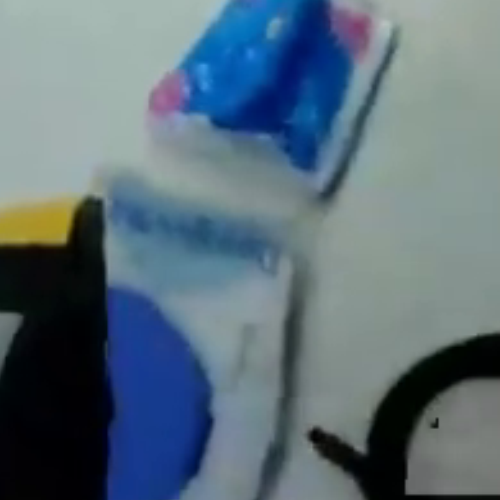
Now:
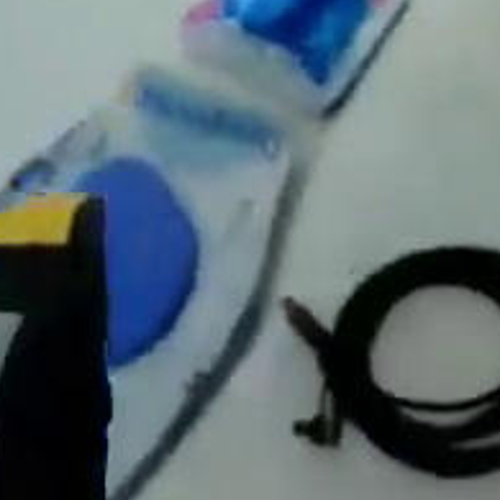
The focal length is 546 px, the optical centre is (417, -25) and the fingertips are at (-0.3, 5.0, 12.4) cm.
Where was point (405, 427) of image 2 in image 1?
out of view
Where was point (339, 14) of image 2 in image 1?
[320, 78]
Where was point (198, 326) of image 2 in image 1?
[225, 467]
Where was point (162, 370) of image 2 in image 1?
out of view
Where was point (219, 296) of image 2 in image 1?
[240, 435]
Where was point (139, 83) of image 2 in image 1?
[110, 193]
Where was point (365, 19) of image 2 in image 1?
[349, 79]
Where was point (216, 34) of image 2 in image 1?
[186, 126]
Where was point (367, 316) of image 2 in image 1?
[400, 421]
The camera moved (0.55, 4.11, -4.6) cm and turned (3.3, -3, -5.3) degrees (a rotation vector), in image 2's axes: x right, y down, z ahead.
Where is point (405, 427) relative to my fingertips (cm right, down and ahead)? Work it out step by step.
Same point in image 1: out of view, so can't triangulate
Estimated depth ≈ 14.9 cm
Right of the camera ≈ -0.4 cm
Down from the camera ≈ 16.6 cm
From the fingertips = (right, down, depth) - fingertips = (-0.4, 16.6, 14.9) - (-0.3, 5.0, 12.4) = (-0.1, 11.6, 2.5) cm
If I closed now, would that point be between the fingertips? no
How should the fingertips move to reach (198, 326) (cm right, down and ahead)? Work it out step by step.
Same point in image 1: (225, 467)
Lens distortion: too large to triangulate
Estimated depth ≈ 16.7 cm
Right of the camera ≈ -8.5 cm
Down from the camera ≈ 13.7 cm
From the fingertips = (right, down, depth) - fingertips = (-8.5, 13.7, 16.7) - (-0.3, 5.0, 12.4) = (-8.2, 8.7, 4.3) cm
If I closed now, would that point be between the fingertips? no
